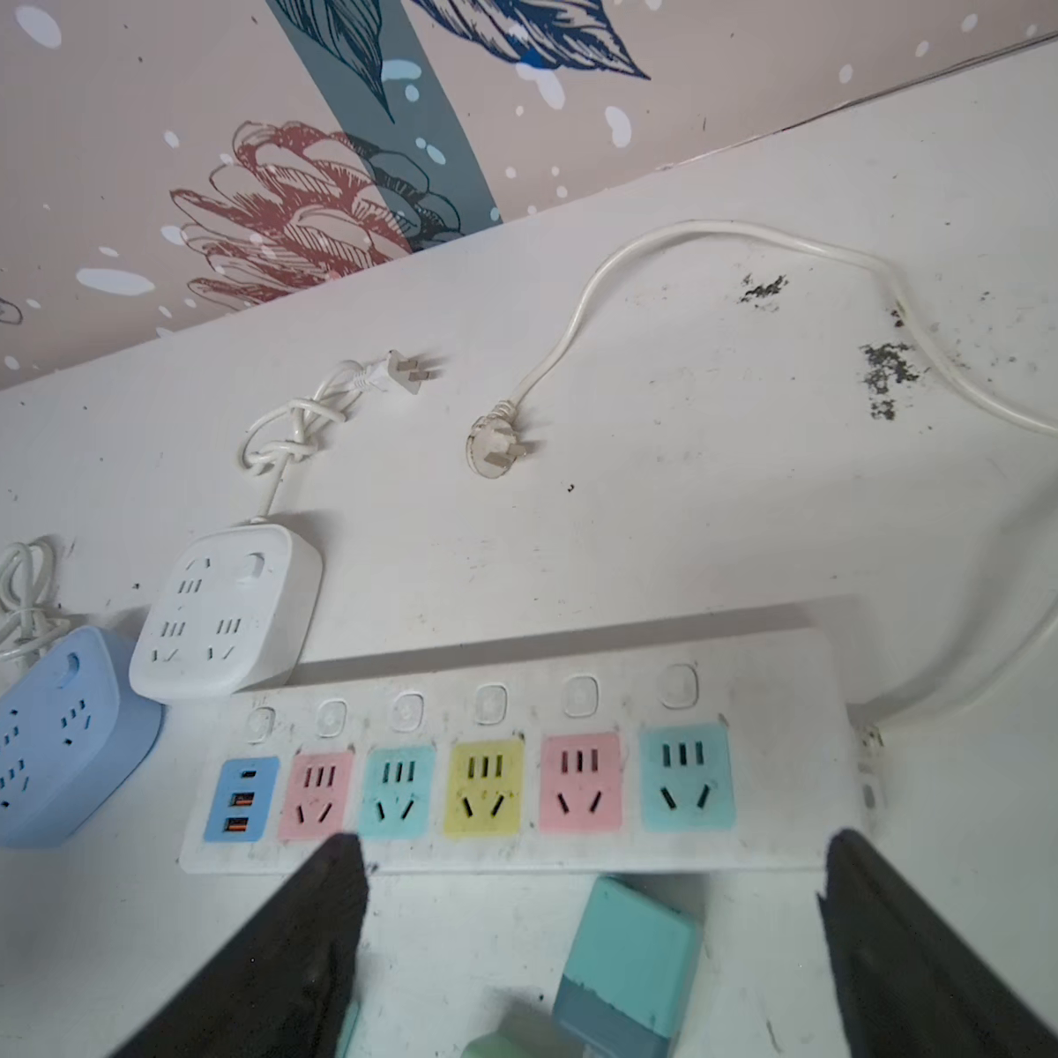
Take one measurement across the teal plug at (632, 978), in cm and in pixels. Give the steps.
True size: about 4.3 cm
Edges: (567, 956), (688, 997)
Apparent size = sqrt((688 - 567)^2 + (997 - 956)^2) = 128 px
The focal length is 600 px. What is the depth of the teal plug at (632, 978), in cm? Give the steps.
Distance from the camera = focal length * true size / apparent size = 600 * 4.3 / 128 = 20.2 cm
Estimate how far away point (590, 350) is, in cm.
38.2
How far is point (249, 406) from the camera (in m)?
0.47
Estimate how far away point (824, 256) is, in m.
0.35
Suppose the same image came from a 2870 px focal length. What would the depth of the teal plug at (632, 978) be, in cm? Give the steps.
Distance from the camera = focal length * true size / apparent size = 2870 * 4.3 / 128 = 96.4 cm
